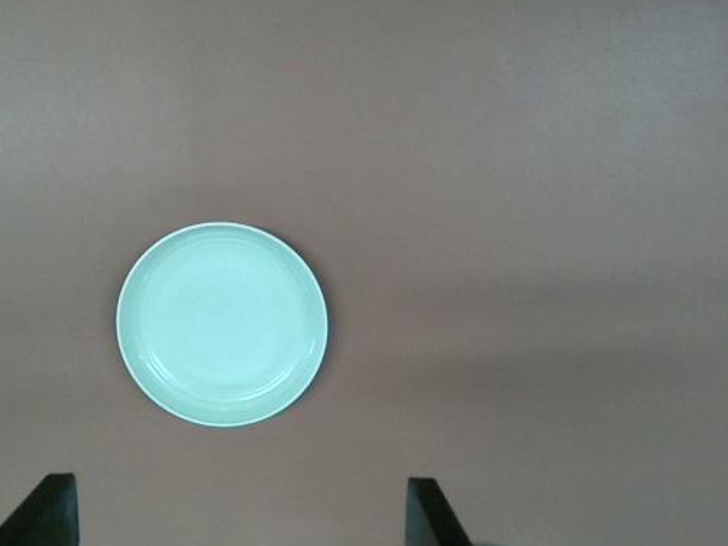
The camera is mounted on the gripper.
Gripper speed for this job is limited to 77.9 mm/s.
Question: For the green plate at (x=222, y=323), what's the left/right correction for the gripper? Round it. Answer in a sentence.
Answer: The horizontal offset in the image from the tool tip to the green plate at (x=222, y=323) is 2 inches left.

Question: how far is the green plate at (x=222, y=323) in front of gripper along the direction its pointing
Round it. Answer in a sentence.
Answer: The fingertips would draw even with the green plate at (x=222, y=323) after a forward move of 15 inches.

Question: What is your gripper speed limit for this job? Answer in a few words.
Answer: 77.9 mm/s

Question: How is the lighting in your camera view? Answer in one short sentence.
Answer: The lighting is rather dim and uneven, with soft shadows on the surface.

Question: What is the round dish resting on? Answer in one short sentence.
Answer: It is resting on a plain brownish-grey surface.

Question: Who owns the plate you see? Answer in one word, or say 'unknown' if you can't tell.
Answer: Unknown

